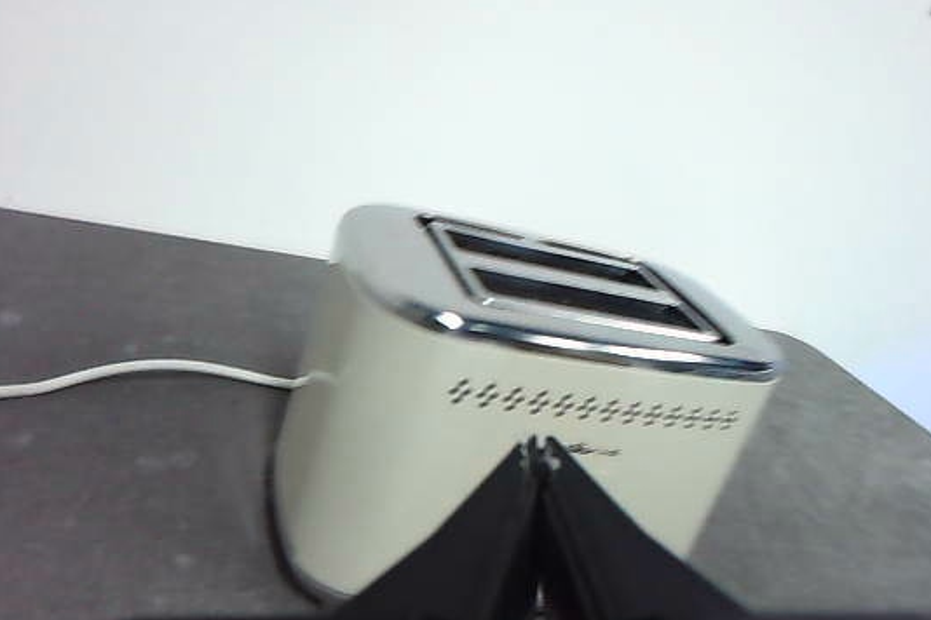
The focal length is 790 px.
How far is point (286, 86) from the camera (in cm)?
72.5
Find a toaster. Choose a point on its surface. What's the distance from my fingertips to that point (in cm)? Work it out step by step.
Where the fingertips would meet: pixel (537, 463), depth ≈ 13.3 cm
Toaster: pixel (464, 338), depth ≈ 34.4 cm
Ahead = object depth − fingertip depth = 34.4 − 13.3 = 21.1 cm
Right of the fingertips ≈ -3.2 cm
Down from the fingertips ≈ -1.2 cm
Straight-line distance = √(ahead² + right² + down²) = √(21.1² + (-3.2)² + (-1.2)²) = 21.4 cm
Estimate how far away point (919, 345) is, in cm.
130.6
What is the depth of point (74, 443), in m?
0.451
